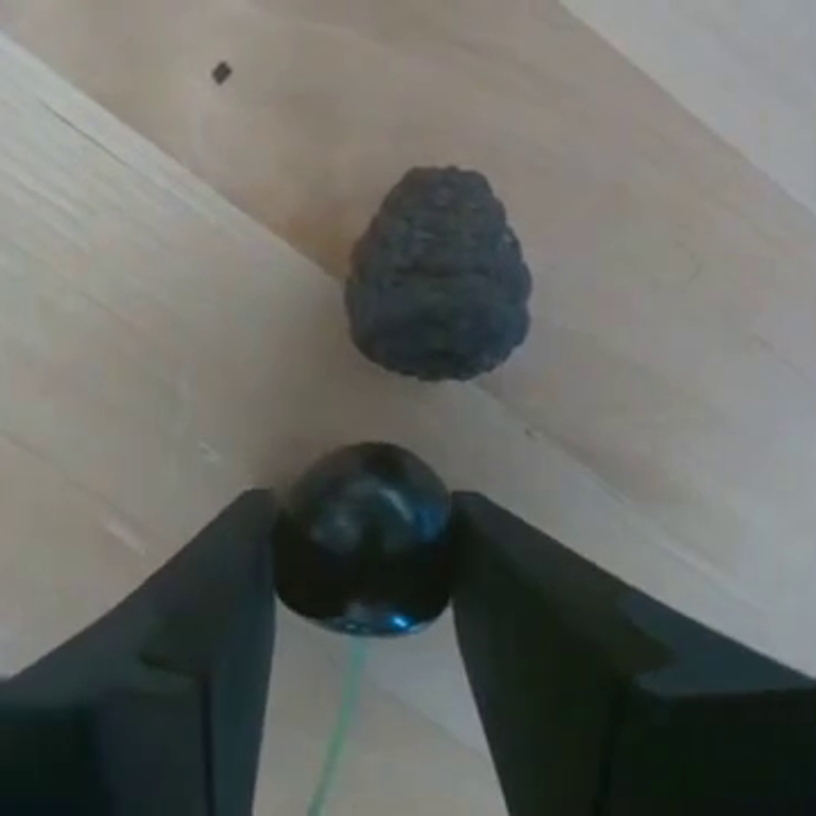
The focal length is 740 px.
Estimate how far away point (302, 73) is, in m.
0.10
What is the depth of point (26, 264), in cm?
9.9
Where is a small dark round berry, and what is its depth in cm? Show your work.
Position in the image: (366, 538)
Opposite edges: (362, 443), (362, 635)
Span in the image = 635 - 443 = 192 px
Actual span ≈ 2.6 cm
Distance = focal length × actual span / span in the image = 740 × 2.6 / 192 = 10.0 cm
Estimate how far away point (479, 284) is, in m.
0.09
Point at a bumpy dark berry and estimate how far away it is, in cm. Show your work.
Position in the image: (438, 270)
Opposite edges: (438, 168), (438, 379)
Span in the image = 379 - 168 = 211 px
Actual span ≈ 2.6 cm
Distance = focal length × actual span / span in the image = 740 × 2.6 / 211 = 9.1 cm
